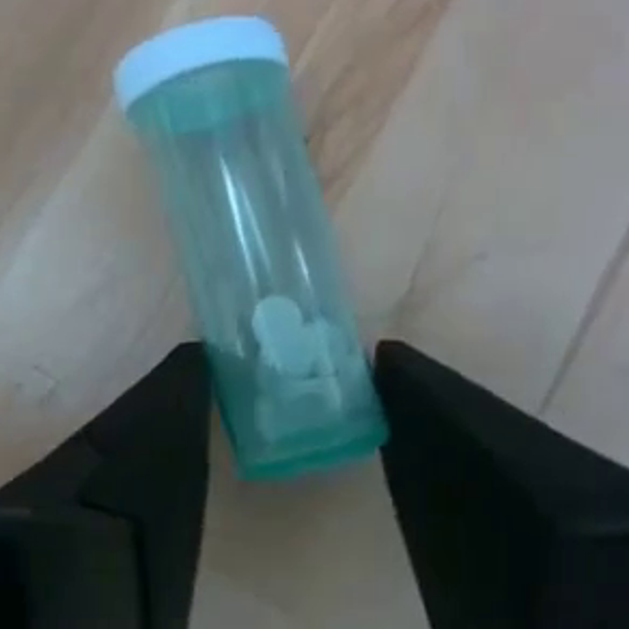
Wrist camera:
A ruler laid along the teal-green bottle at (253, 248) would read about 65 mm.
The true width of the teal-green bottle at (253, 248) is 23 mm.
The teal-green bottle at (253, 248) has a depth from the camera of 99 mm.
